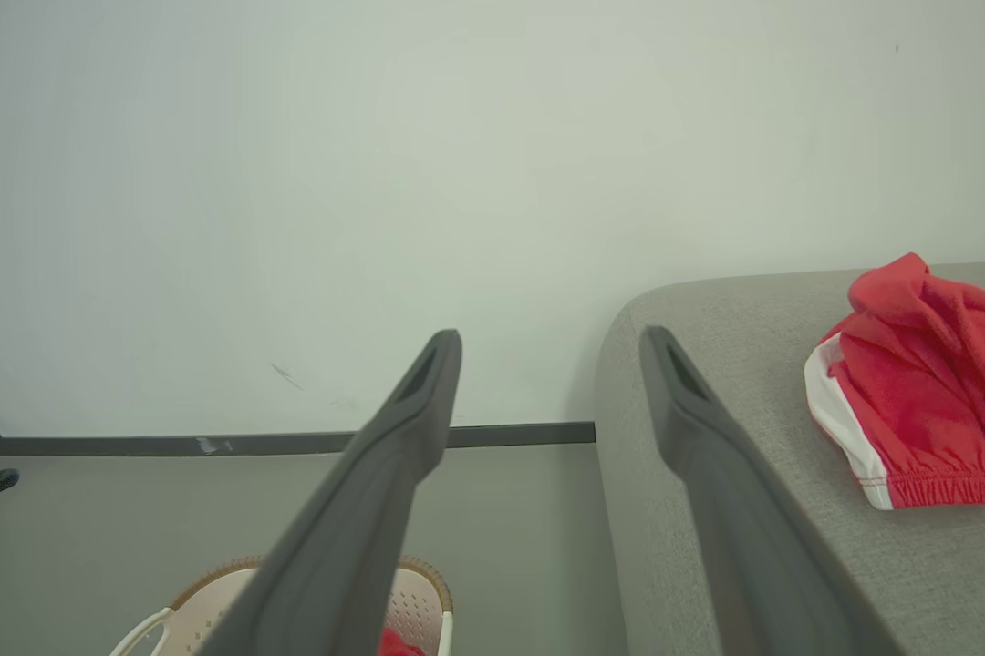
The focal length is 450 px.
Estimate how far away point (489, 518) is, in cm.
65.1
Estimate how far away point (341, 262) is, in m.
0.609
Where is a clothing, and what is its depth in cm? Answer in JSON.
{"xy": [958, 388], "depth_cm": 23.1}
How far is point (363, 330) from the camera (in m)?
0.662
